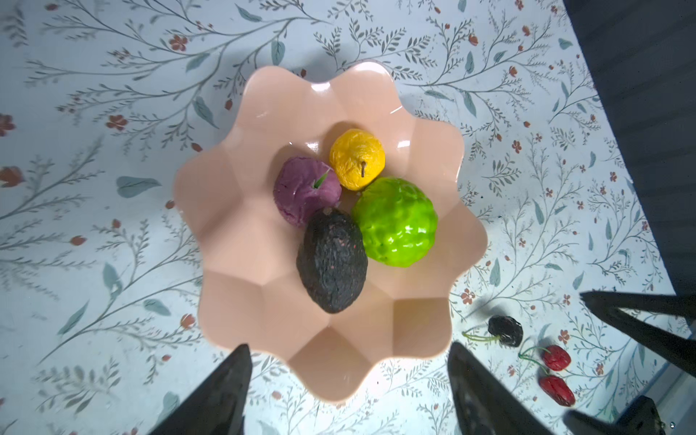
Compare the dark avocado and the bumpy lime-green ball: which one is farther from the gripper's fingertips? bumpy lime-green ball
When the yellow fruit @ [357, 158] is moved to the peach-pink fruit bowl @ [233, 211], does it go right or left in the photo? left
If the gripper moves right, does it get farther from the purple fruit @ [305, 194]? Reply YES or NO. YES
Which way does the purple fruit @ [305, 194] have to go in the picture to reach the dark avocado? Up or down? down
If the yellow fruit @ [357, 158] were slid to the dark avocado, which way would it move in the image, down or up? down
